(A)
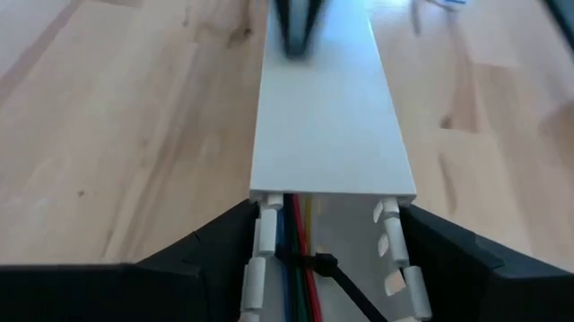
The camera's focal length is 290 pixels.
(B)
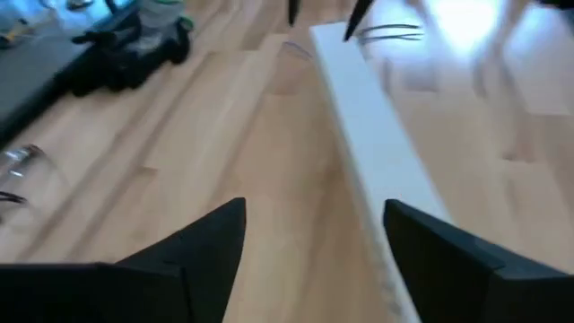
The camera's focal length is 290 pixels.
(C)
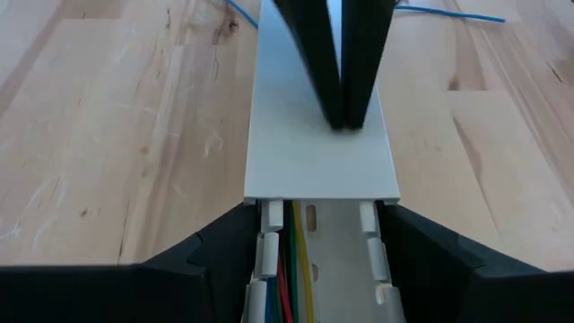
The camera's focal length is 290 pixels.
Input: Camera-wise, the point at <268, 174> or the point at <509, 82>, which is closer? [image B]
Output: the point at <268, 174>
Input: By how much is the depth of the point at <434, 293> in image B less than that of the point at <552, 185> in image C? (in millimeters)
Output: 75 mm
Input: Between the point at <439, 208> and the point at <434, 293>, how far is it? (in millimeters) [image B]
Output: 141 mm
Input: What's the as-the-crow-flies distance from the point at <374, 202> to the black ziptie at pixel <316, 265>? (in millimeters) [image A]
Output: 54 mm
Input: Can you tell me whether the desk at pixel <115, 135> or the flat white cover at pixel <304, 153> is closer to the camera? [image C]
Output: the flat white cover
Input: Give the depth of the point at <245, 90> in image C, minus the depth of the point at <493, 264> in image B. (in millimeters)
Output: 120 mm
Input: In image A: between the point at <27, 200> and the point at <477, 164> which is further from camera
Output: the point at <477, 164>
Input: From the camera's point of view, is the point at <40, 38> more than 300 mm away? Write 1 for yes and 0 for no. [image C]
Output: 0
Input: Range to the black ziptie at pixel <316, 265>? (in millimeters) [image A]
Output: 136 mm
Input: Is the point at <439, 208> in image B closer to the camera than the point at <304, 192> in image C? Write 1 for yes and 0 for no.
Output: 0
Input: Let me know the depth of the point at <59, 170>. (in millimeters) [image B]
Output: 345 mm
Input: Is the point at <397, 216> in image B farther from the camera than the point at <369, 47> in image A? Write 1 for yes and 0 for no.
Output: 0
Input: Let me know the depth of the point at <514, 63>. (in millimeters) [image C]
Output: 201 mm
